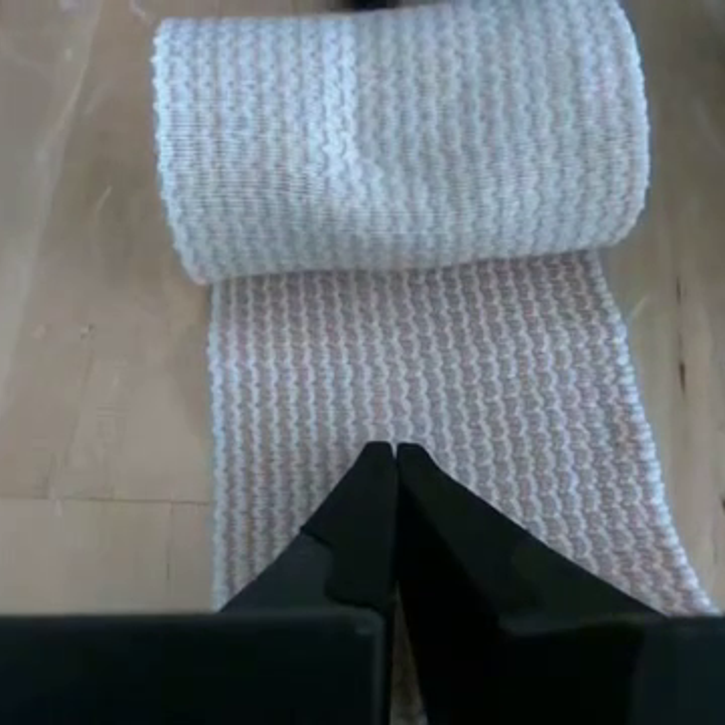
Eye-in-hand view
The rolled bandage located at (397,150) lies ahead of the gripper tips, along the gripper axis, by 0.4 in.
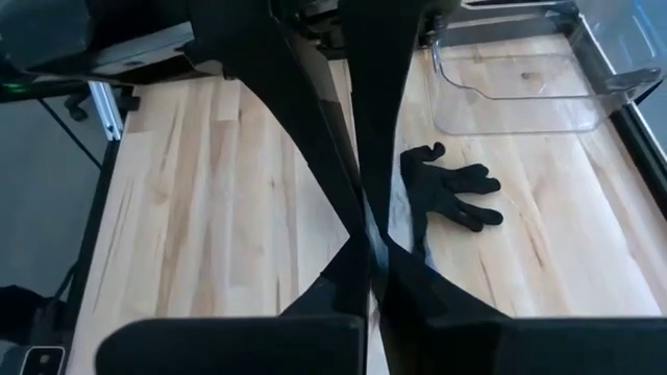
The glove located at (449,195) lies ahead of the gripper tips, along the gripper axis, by 10.9 in.
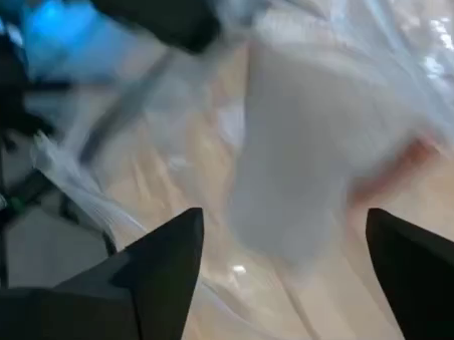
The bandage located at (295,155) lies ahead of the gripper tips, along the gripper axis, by 13.8 in.
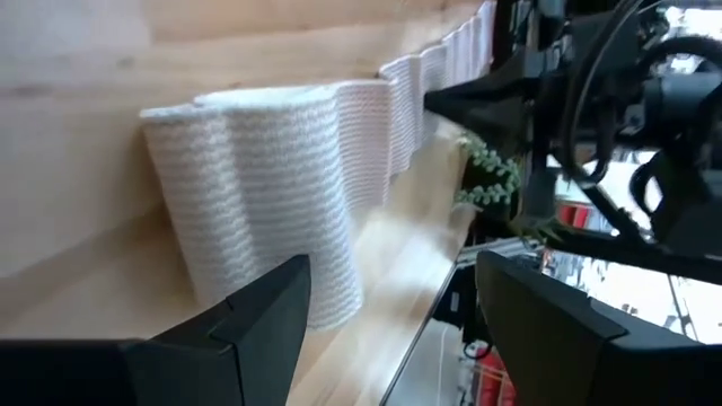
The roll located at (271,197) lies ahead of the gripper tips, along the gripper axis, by 0.3 in.
